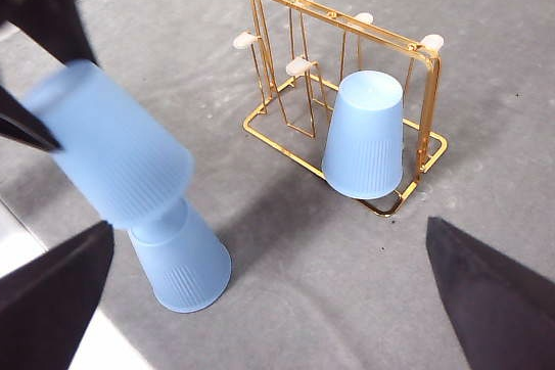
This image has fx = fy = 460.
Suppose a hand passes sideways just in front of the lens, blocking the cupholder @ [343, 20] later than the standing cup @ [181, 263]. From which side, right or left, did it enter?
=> left
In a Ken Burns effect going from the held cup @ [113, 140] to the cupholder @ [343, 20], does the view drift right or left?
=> right
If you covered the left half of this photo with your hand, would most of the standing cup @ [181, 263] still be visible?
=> no
